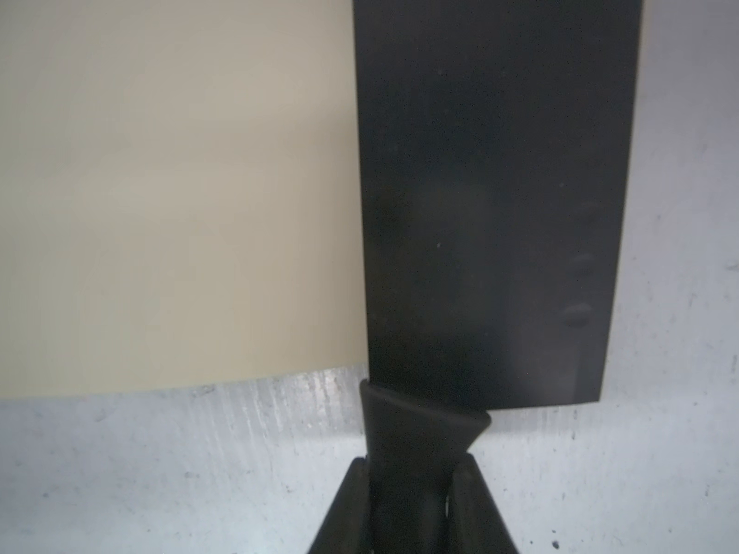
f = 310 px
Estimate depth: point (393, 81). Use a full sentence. Point (393, 81) appears at a camera distance of 7.2 cm.
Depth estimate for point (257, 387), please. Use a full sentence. The z-distance from the camera to point (257, 387) is 10.7 cm.
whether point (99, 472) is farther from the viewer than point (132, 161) Yes
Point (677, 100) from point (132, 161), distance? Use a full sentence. Measured point to point, point (677, 100) and point (132, 161) are 14.8 cm apart.
